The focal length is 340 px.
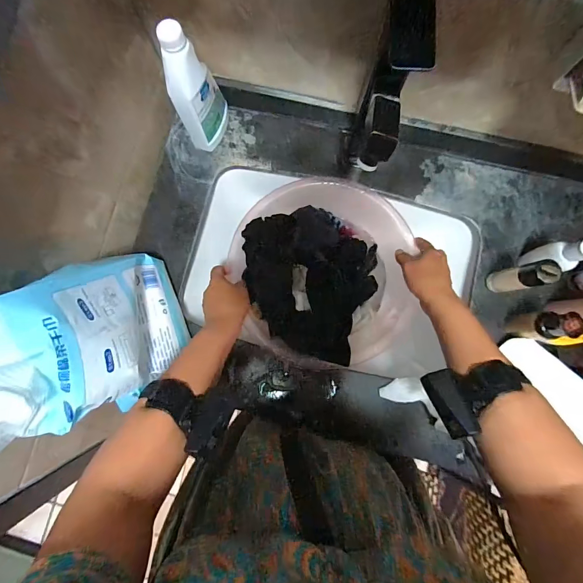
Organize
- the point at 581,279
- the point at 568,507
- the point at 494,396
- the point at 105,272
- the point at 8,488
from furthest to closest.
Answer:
the point at 581,279 → the point at 8,488 → the point at 105,272 → the point at 494,396 → the point at 568,507

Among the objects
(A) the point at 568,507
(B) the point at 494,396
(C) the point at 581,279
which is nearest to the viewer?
(A) the point at 568,507

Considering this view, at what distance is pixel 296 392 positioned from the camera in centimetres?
54.7

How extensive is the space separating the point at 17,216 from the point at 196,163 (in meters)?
0.315

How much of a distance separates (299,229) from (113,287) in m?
0.322

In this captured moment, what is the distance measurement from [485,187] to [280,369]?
0.469m

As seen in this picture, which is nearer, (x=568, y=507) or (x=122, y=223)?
(x=568, y=507)

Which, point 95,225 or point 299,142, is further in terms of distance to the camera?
point 299,142

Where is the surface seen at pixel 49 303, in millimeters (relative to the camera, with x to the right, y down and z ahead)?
(-235, 11, 322)

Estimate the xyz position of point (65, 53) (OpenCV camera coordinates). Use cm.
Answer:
(-26.5, -27.9, 37.9)

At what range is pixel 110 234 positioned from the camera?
0.540m

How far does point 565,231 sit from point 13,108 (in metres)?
0.784

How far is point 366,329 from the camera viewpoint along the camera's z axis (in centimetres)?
60.4

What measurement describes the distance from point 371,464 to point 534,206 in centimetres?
50.2

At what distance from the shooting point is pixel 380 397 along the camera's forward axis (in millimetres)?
549

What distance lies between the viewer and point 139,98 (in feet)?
1.705

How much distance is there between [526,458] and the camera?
33.2 cm

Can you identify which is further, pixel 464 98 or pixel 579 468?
pixel 464 98

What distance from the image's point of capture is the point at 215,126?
1.841 ft

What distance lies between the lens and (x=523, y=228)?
584 millimetres

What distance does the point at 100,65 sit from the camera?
0.430 meters

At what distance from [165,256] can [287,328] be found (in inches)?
9.71

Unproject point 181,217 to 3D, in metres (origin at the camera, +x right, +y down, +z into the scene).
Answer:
(-0.198, -0.132, 0.596)
